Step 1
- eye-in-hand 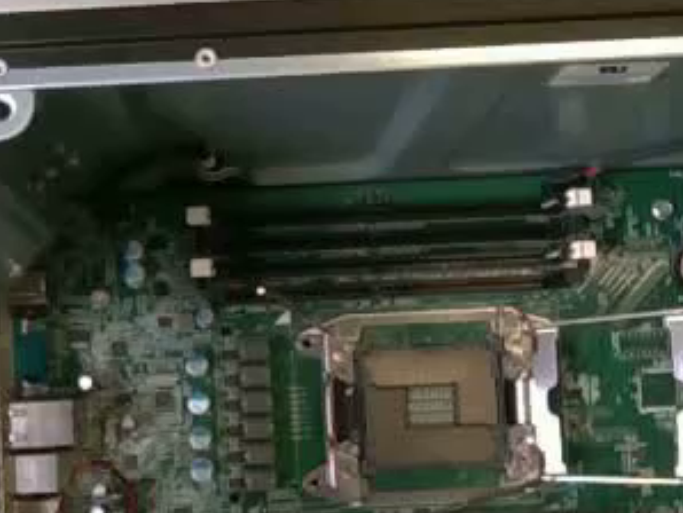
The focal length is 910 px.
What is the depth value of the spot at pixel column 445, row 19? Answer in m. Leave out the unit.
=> 0.226
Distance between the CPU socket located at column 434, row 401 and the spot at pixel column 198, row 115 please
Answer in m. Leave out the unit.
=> 0.161
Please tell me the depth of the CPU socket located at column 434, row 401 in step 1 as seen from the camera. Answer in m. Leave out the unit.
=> 0.361
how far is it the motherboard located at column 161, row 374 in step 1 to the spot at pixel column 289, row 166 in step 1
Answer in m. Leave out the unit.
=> 0.096
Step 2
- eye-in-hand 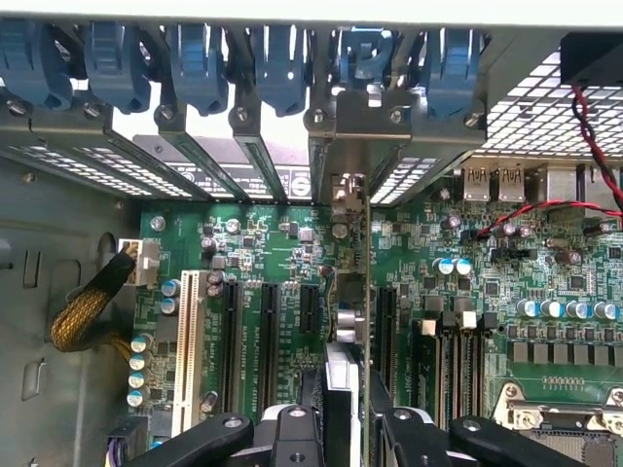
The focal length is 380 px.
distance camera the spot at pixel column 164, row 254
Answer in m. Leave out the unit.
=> 0.211
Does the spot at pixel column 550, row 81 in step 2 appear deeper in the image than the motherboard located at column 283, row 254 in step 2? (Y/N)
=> N.
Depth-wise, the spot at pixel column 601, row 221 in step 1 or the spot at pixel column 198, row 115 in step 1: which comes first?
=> spot at pixel column 198, row 115 in step 1
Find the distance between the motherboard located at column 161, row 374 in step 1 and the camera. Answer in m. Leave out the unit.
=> 0.351
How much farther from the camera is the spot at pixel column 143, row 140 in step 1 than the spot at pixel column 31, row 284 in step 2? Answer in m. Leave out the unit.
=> 0.136
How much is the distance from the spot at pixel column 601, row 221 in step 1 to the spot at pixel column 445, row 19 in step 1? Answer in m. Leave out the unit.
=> 0.179
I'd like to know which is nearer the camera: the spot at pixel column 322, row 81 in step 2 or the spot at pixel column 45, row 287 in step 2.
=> spot at pixel column 322, row 81 in step 2
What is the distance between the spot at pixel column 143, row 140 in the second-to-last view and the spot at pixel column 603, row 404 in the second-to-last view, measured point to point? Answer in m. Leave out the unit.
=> 0.211
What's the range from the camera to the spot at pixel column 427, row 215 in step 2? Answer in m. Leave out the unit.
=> 0.210
